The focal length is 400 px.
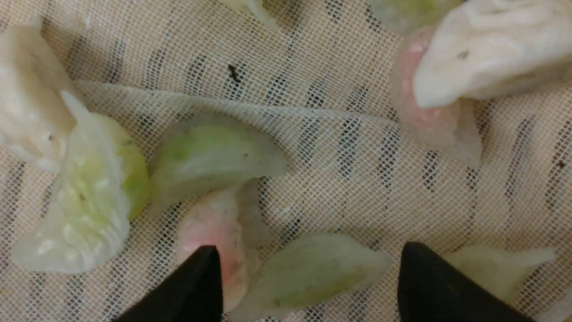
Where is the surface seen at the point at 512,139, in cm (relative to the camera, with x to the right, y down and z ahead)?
(7.0, -0.9, 13.0)

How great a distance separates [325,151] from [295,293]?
0.153ft

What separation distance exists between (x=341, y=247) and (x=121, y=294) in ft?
0.251

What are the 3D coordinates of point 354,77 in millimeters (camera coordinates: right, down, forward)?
(20, -30, 135)

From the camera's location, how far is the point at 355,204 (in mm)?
132

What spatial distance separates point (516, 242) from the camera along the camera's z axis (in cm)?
12.8

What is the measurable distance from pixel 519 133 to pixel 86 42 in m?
0.147

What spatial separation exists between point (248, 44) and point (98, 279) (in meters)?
0.095

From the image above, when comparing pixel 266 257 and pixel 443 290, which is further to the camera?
pixel 266 257

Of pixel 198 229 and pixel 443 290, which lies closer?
pixel 443 290

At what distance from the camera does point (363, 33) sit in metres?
0.134

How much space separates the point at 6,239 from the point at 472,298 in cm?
14.8

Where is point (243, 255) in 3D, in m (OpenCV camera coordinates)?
(-0.016, 0.028, 0.129)

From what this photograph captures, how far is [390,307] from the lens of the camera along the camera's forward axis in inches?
5.27

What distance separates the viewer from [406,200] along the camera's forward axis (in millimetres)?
131

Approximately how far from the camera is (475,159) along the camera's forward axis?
130 mm

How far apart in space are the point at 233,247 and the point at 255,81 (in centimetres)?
5.5

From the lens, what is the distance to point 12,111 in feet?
0.395

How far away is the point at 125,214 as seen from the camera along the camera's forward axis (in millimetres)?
116

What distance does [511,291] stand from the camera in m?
0.126
